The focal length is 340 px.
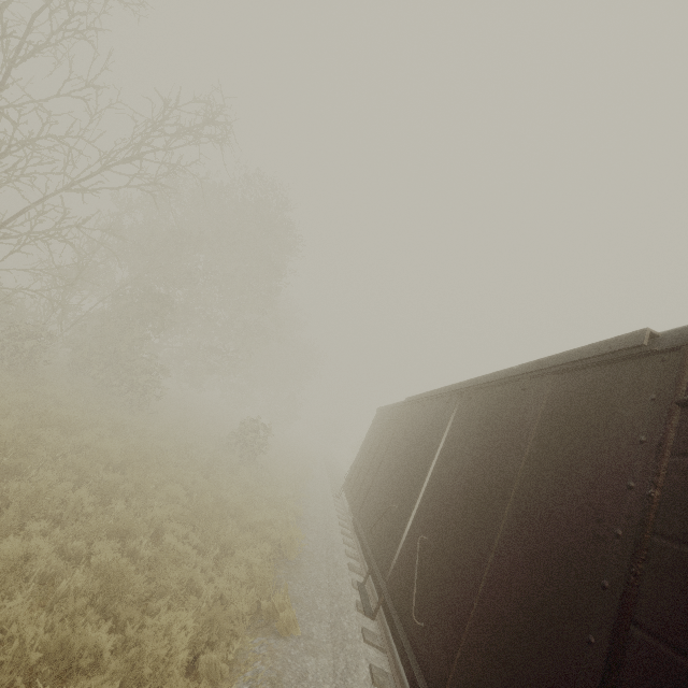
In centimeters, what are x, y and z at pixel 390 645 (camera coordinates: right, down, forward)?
(82, 530, 604)

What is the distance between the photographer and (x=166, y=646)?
4.41 meters

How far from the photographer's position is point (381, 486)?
8.61 meters

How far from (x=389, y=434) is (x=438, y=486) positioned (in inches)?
206

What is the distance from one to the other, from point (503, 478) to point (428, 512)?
184 cm

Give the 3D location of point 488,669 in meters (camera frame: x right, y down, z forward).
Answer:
(1.17, 2.63, 2.79)

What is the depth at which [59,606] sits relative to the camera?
171 inches

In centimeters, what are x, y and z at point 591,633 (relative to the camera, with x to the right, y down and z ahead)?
(155, 182, 216)

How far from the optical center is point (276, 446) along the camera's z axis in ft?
92.0

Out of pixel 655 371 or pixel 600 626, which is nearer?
pixel 600 626

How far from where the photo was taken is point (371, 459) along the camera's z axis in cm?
1137

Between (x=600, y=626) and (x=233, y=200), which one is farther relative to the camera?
(x=233, y=200)

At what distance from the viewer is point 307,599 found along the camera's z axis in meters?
6.92

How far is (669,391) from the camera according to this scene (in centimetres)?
244

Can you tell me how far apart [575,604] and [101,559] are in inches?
243

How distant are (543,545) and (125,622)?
5.23 meters

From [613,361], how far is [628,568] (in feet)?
5.50

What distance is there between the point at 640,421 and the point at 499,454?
5.75 feet

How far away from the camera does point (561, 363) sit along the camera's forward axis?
353 cm

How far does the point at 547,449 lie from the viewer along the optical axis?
337 cm

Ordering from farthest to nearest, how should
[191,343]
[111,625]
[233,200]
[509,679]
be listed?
1. [191,343]
2. [233,200]
3. [111,625]
4. [509,679]

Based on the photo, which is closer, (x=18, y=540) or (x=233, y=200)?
(x=18, y=540)

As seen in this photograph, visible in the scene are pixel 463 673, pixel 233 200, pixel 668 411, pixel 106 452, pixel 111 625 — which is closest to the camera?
pixel 668 411
